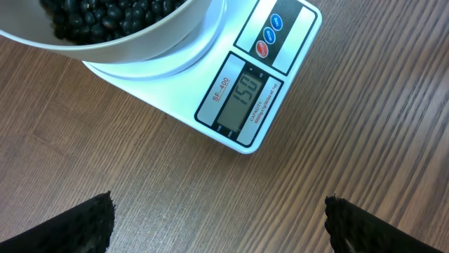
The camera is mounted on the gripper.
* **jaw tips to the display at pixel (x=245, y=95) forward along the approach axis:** 12.2 centimetres.
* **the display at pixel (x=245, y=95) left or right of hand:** Right.
